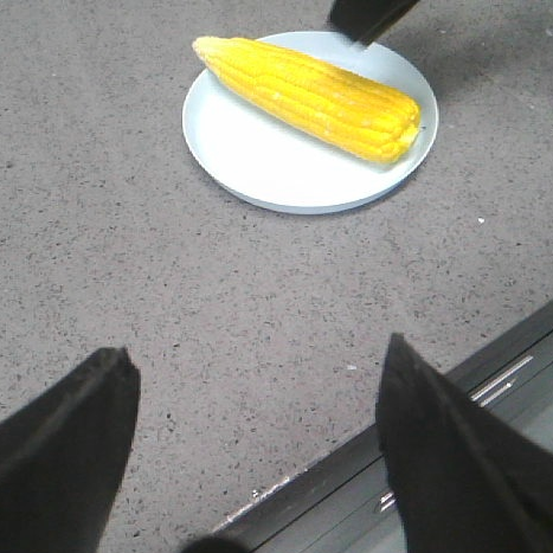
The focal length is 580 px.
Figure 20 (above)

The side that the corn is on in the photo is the right.
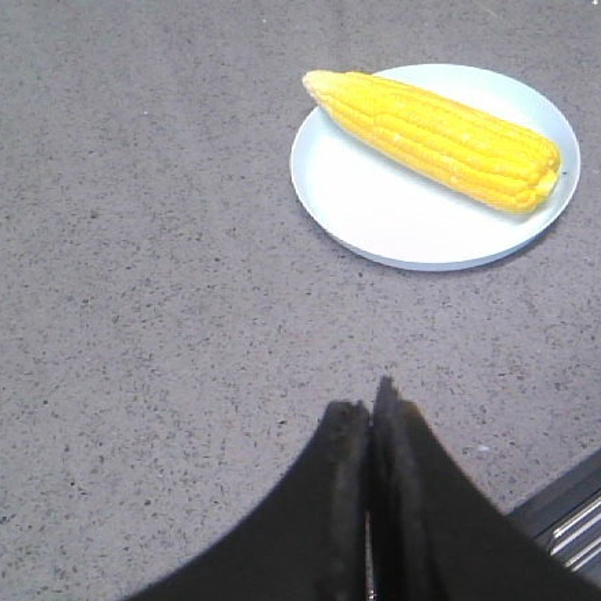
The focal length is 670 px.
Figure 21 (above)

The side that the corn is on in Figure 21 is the right.
